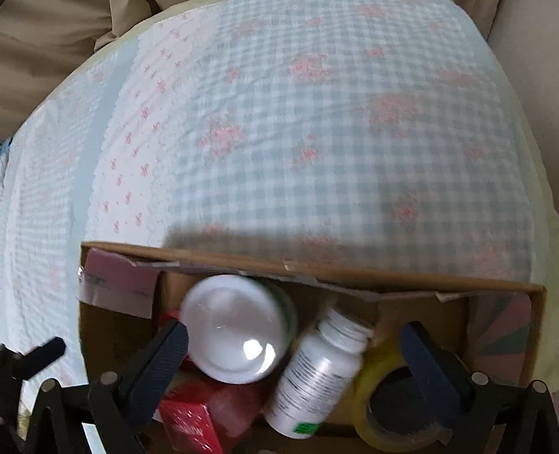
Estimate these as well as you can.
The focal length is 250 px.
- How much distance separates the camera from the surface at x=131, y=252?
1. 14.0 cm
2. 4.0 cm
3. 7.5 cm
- 1.
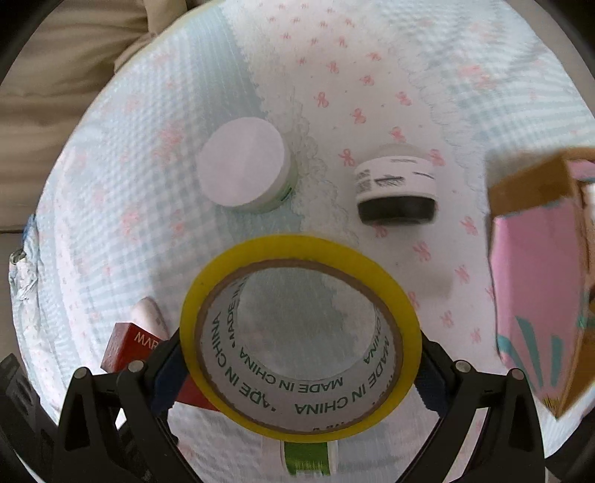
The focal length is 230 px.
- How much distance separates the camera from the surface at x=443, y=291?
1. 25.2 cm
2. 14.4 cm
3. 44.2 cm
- 2.
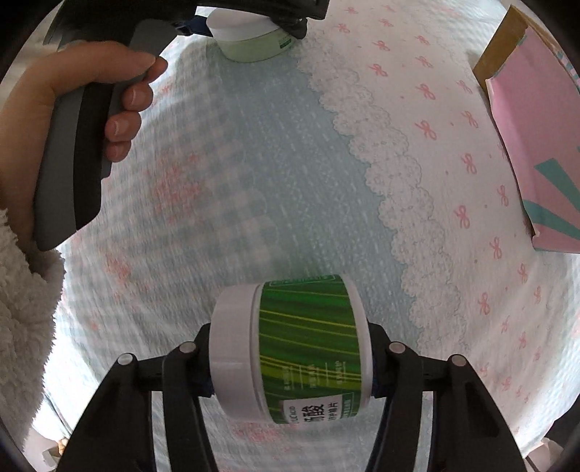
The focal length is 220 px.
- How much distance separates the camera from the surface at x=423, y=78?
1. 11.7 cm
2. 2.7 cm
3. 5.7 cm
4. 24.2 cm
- 1.
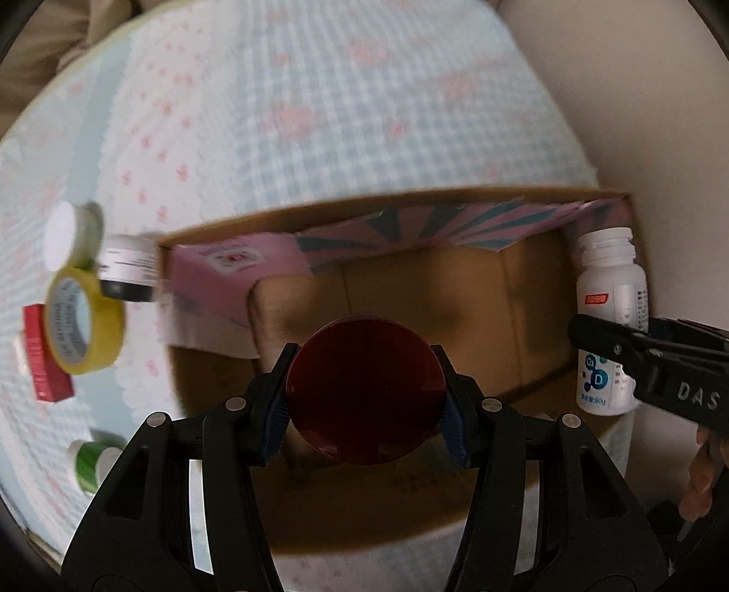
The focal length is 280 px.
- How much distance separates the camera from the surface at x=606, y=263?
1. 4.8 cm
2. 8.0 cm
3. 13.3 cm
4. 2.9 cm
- 3.
